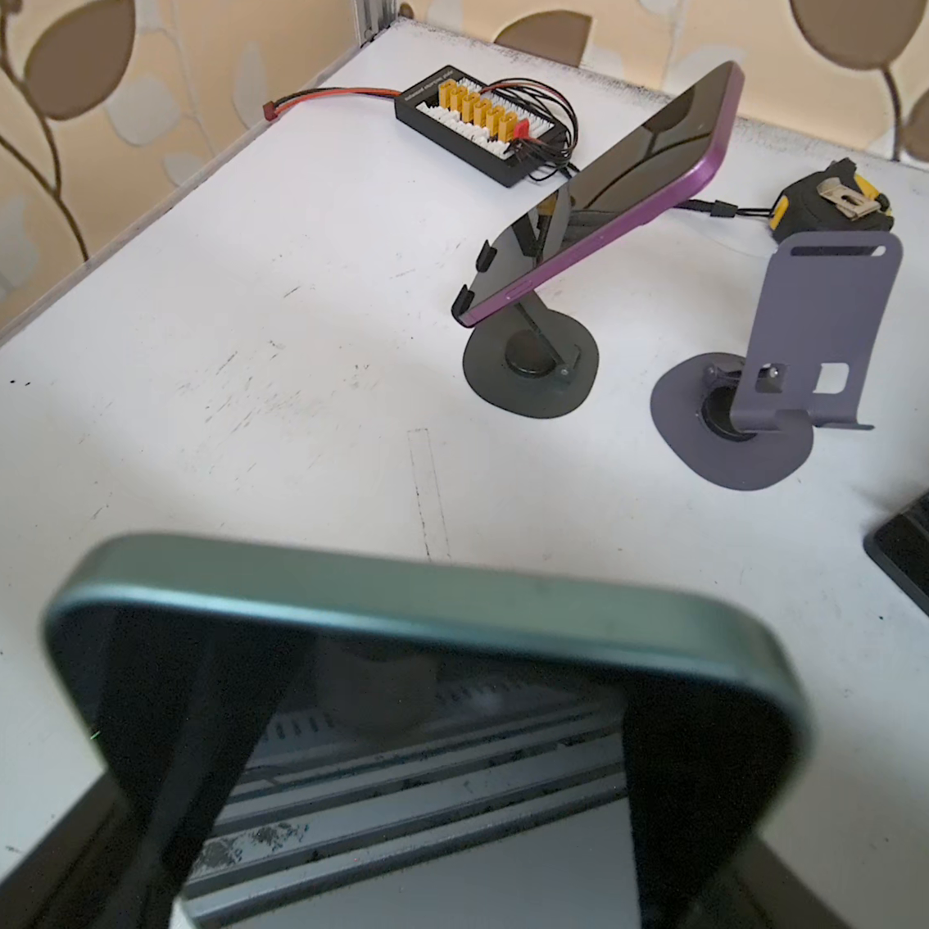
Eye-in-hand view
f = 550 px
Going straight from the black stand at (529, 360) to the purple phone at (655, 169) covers 6 inches.
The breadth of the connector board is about 2 inches.
